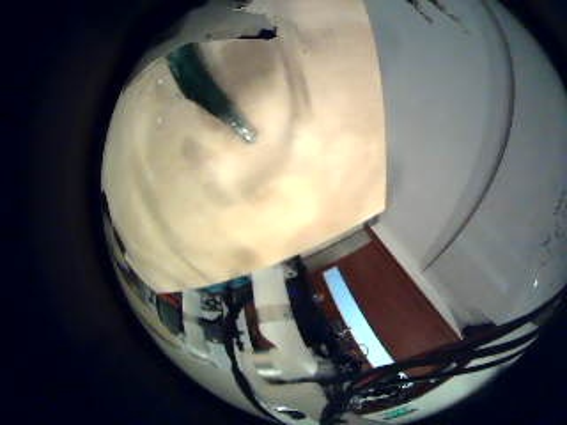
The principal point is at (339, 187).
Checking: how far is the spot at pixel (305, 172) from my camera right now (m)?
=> 0.186
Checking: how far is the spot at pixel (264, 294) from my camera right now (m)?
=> 0.238
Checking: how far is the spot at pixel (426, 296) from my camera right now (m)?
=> 0.869
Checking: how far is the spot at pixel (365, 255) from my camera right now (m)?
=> 1.451
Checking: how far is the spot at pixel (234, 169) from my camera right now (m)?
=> 0.138
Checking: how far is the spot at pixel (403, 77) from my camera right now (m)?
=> 0.500
